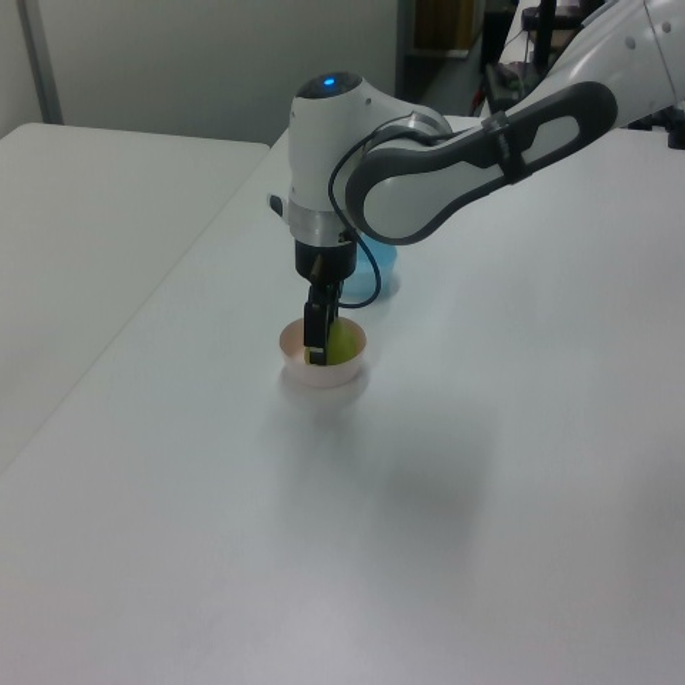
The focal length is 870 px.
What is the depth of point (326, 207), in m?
0.96
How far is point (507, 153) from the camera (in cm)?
80.5
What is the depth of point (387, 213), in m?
0.84
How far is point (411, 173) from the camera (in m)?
0.83
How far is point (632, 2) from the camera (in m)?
0.79
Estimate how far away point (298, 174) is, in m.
0.95
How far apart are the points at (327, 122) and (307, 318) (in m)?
0.24
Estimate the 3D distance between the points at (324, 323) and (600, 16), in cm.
42.4
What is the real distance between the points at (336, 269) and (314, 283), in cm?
3.2
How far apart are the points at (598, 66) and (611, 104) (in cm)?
3.6
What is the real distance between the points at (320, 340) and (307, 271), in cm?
8.4
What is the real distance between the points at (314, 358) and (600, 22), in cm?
48.4
